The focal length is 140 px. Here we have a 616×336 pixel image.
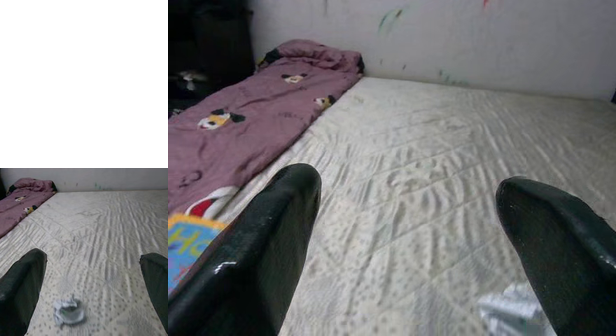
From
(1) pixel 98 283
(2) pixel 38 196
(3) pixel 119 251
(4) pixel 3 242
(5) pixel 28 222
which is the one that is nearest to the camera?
(1) pixel 98 283

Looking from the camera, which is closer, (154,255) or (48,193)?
(154,255)

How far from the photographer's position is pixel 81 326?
1.189 feet

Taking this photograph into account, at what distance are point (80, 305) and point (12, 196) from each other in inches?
49.74

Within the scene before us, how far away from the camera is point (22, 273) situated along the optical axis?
0.067 meters

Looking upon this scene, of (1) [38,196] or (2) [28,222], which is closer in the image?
(2) [28,222]

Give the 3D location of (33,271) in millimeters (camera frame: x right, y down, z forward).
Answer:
(-27, 11, 76)

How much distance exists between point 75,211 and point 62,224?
0.198 metres

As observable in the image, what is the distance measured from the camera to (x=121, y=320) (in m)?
0.368

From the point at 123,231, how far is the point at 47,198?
80.2cm

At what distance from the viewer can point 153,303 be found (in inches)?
3.45

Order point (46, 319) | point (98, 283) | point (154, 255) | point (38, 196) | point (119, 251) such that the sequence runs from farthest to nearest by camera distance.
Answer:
point (38, 196), point (119, 251), point (98, 283), point (46, 319), point (154, 255)

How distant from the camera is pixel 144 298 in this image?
411mm

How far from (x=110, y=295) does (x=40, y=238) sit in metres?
0.468

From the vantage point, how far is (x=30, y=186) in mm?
1332

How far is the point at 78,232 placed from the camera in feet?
2.432

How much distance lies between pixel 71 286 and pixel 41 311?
0.115 meters

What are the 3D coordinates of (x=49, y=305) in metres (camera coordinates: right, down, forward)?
(-0.102, 0.156, 0.417)

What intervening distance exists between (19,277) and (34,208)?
1.110 m

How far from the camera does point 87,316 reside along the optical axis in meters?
0.383

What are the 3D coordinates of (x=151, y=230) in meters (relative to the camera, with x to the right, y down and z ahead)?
(0.333, -0.105, 0.708)

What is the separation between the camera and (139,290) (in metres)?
0.435

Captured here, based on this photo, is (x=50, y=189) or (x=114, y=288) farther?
(x=50, y=189)
